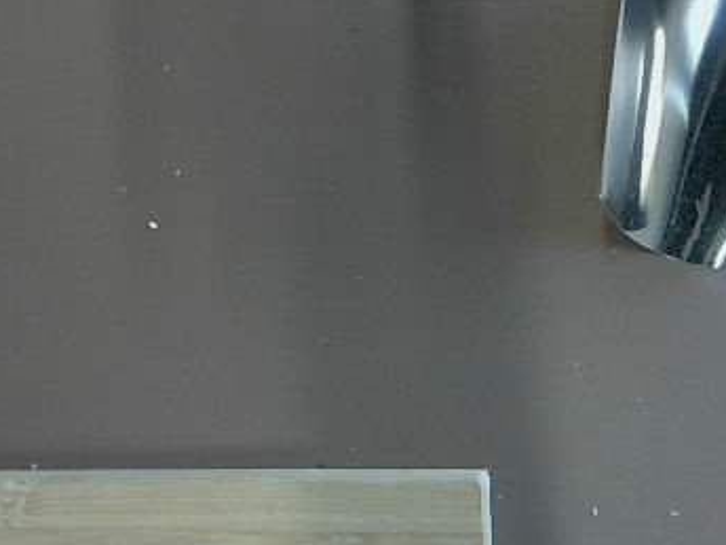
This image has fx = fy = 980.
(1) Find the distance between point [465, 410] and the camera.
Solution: 37.5 centimetres
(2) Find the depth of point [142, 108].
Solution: 40.3 centimetres
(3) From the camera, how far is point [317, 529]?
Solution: 37.4 centimetres
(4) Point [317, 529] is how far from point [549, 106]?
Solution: 18.1 centimetres
